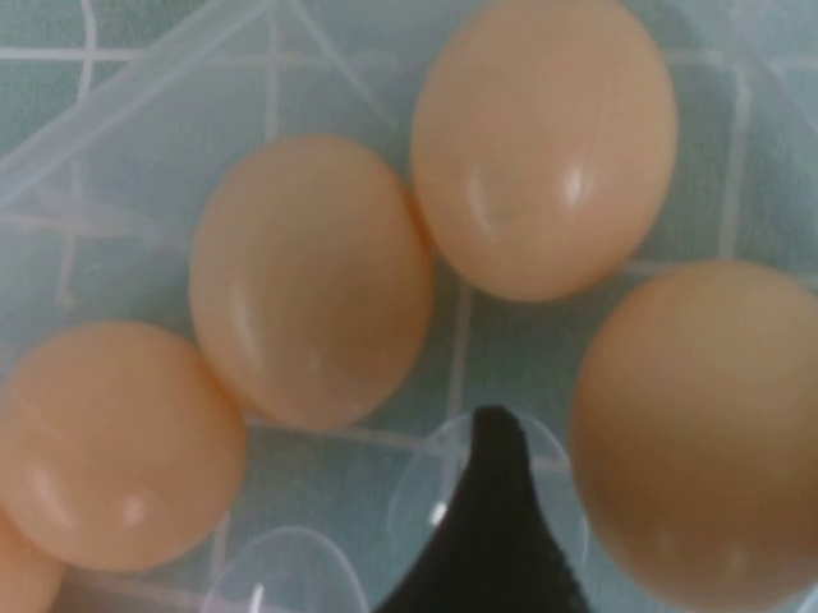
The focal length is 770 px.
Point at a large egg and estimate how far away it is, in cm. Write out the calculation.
Position in the image: (543, 139)
Endpoints: (412, 150), (675, 150)
Span in the image = 675 - 412 = 263 px
Real span ~ 4.2 cm
Distance = focal length * real span / span in the image = 770 * 4.2 / 263 = 12.3 cm
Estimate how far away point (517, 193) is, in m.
0.125
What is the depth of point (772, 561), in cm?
10.6
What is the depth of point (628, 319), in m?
0.123
